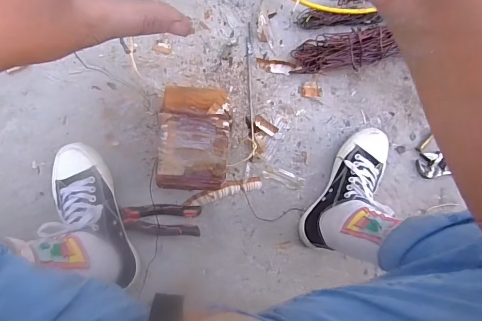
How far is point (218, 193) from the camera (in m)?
0.66
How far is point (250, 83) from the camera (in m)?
0.68
